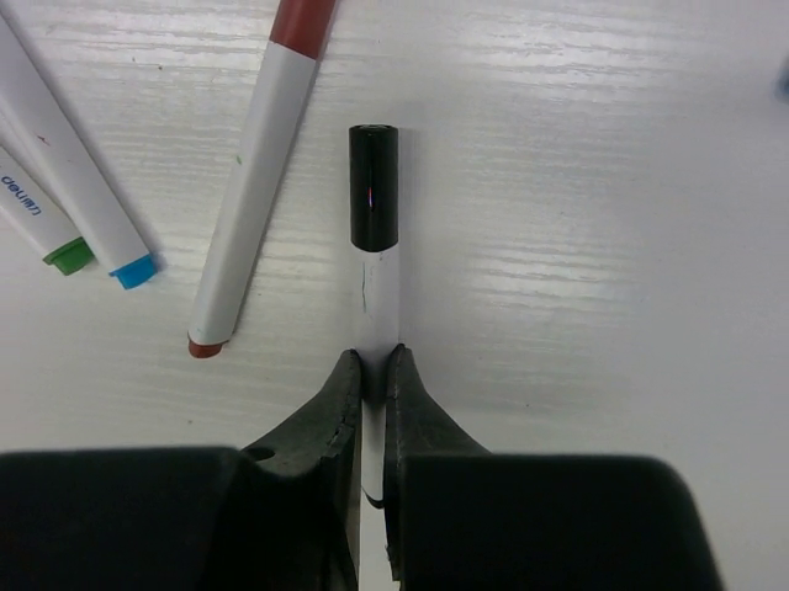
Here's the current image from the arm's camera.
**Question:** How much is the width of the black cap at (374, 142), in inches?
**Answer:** about 0.5 in

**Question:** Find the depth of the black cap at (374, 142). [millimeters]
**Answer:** about 119 mm

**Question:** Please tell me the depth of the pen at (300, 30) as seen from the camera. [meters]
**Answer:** about 0.120 m

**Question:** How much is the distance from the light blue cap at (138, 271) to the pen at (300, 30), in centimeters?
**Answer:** about 8.2 cm

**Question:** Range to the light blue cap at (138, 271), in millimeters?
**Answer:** about 143 mm

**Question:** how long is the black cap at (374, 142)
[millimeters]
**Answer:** about 32 mm

